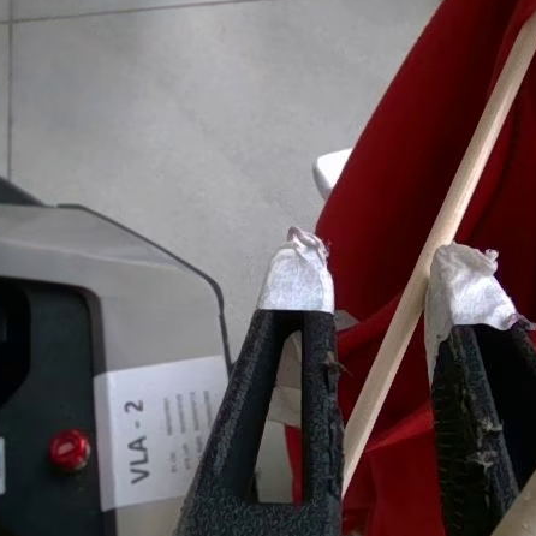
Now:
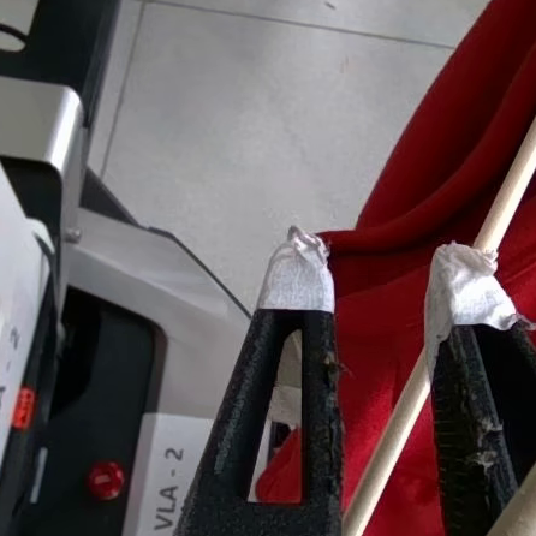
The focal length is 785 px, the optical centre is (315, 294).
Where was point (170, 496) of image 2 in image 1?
[140, 449]
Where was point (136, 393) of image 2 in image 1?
[81, 360]
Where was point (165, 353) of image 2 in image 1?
[101, 314]
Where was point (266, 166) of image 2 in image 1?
[171, 146]
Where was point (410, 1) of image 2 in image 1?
out of view
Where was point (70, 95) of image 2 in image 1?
out of view
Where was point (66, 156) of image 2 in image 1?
out of view
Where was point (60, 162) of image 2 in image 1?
out of view
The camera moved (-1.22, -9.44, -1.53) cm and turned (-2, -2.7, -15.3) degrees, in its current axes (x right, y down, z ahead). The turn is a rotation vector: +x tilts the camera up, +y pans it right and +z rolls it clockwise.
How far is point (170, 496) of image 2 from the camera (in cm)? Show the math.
Match in image 1: (140, 449)
Lens distortion: small
Without the rotation = (140, 449) rotated by (2, 2.7, 15.3) degrees = (148, 374)
Disparity in y = 374 − 496 = -122 px
Pixels from centre = 374 − 294 = 80 px
Depth = (focal length × move down − pixels from centre × move ahead) ÷ disparity = (785 × (-9.44) − 80 × (-1.53)) ÷ (-122) = (-7410.4 − (-122.4)) ÷ (-122) = -7288 ÷ (-122) = 59.7 cm
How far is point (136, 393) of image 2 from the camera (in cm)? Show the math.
Match in image 1: (81, 360)
Lens distortion: small
Without the rotation = (81, 360) rotated by (2, 2.7, 15.3) degrees = (115, 274)
Disparity in y = 274 − 393 = -119 px
Pixels from centre = 274 − 294 = -20 px
Depth = (focal length × move down − pixels from centre × move ahead) ÷ disparity = (785 × (-9.44) − (-20) × (-1.53)) ÷ (-119) = (-7410.4 − 30.6) ÷ (-119) = -7441 ÷ (-119) = 62.5 cm
